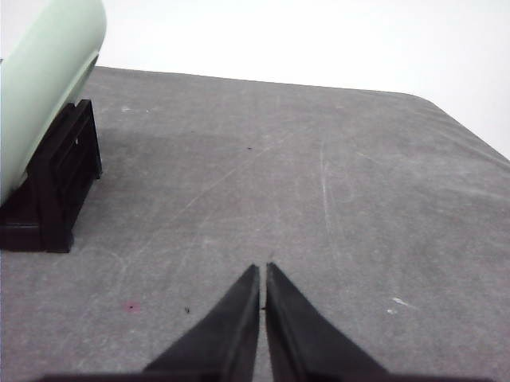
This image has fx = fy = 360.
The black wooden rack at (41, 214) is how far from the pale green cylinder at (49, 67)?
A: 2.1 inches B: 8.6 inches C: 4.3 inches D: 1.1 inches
C
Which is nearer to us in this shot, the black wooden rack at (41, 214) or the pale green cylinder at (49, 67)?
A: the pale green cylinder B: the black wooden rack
A
